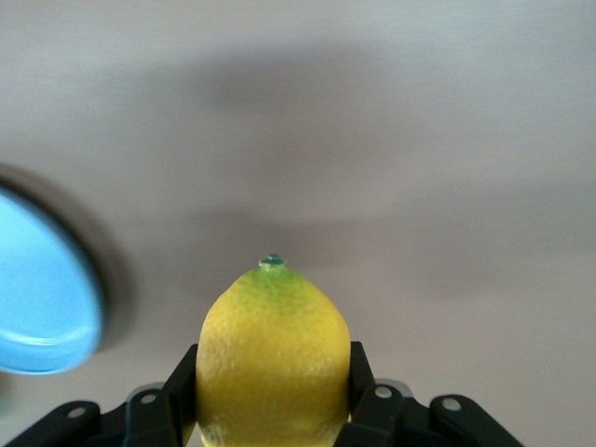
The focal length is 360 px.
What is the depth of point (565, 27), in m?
0.175
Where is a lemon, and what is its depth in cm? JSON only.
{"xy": [274, 351], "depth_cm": 11.2}
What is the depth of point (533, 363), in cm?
26.9
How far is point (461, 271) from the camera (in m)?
0.244
